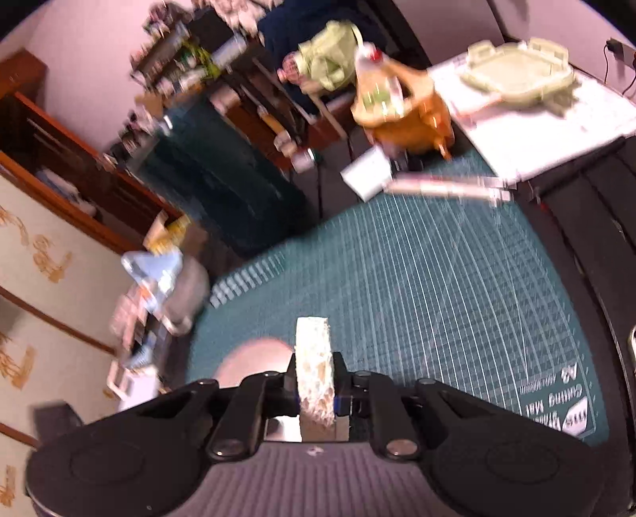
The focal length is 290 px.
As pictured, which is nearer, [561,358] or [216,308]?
[561,358]

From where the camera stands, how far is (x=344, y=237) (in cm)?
33.0

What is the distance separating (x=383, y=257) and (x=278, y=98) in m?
1.899

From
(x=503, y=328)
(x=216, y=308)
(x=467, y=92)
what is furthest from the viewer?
(x=216, y=308)

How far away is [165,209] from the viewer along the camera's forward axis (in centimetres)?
224.6

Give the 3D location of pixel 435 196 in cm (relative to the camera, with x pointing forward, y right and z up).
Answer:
(27.3, 12.2, 9.7)

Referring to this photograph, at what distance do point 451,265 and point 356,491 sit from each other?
0.731 ft

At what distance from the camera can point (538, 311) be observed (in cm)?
16.8

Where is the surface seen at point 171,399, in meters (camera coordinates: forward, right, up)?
(0.073, -0.041, -0.031)

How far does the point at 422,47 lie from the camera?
1101 millimetres

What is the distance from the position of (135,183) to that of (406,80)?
2.320 m

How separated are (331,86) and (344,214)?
86.1 centimetres

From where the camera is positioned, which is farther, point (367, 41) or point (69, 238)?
point (69, 238)

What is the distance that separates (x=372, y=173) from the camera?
0.353m

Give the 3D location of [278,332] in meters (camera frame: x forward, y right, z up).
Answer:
(0.324, -0.041, -0.045)

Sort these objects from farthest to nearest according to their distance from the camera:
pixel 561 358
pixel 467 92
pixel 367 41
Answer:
1. pixel 367 41
2. pixel 467 92
3. pixel 561 358

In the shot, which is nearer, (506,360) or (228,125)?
(506,360)

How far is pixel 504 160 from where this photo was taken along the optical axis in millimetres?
236

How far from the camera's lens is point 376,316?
0.841 feet

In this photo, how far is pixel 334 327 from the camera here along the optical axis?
0.279m

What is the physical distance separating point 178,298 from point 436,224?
0.363 metres

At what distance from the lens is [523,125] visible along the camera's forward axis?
233 mm

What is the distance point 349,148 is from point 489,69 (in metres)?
0.256
